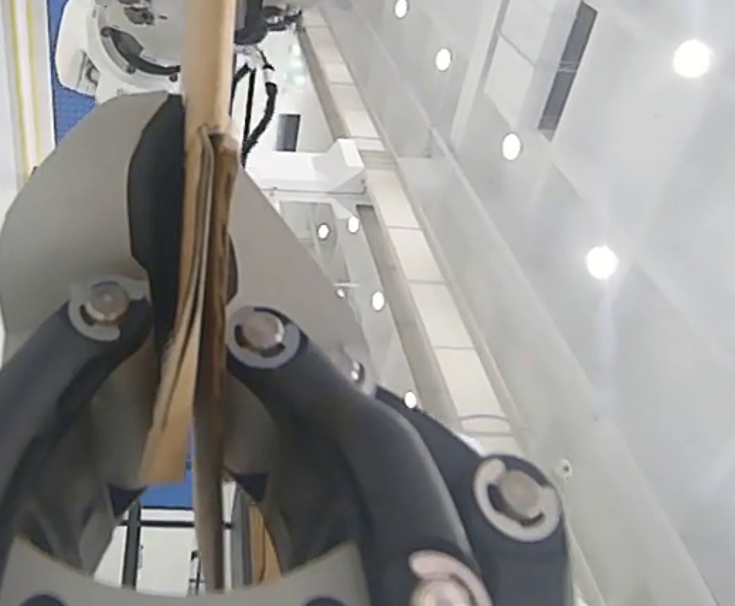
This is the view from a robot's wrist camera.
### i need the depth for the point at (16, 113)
The camera is 2.98 m from the point at (16, 113).

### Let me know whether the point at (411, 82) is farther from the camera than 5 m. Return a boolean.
true

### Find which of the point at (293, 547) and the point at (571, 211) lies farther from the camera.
I'd go with the point at (571, 211).

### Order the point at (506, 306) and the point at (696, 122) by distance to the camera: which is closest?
Should be the point at (696, 122).

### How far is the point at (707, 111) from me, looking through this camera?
Roughly 4.56 m from the viewpoint.

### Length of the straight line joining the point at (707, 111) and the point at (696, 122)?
Roughly 0.10 m.

